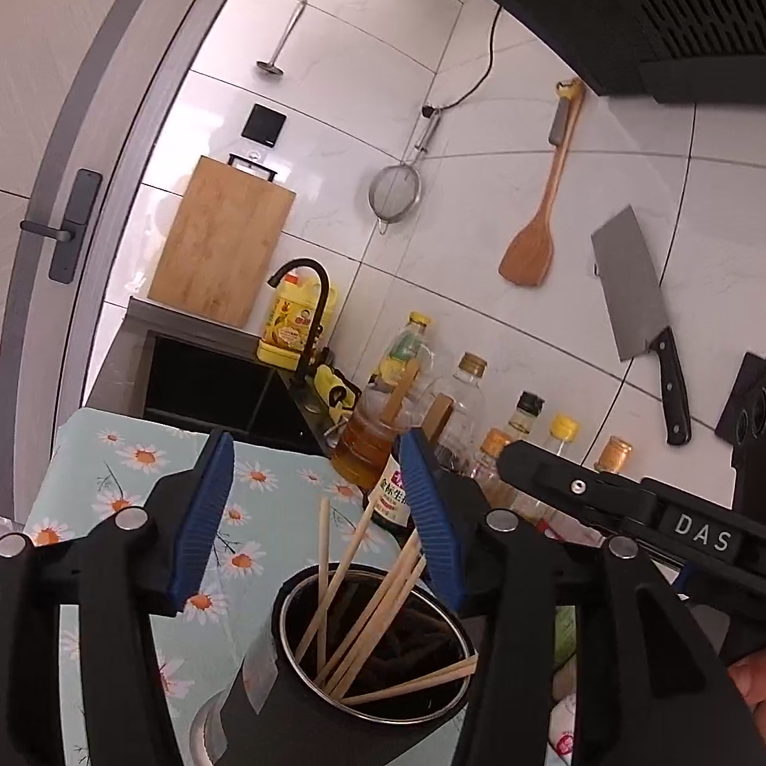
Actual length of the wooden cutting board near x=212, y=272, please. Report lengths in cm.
36.0 centimeters.

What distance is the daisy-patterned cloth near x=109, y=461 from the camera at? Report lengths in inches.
17.3 inches.

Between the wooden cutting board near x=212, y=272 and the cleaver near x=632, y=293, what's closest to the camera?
The cleaver.

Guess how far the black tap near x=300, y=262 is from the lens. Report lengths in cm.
87.1 centimeters.

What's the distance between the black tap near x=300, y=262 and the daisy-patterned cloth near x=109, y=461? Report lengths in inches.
22.2 inches.

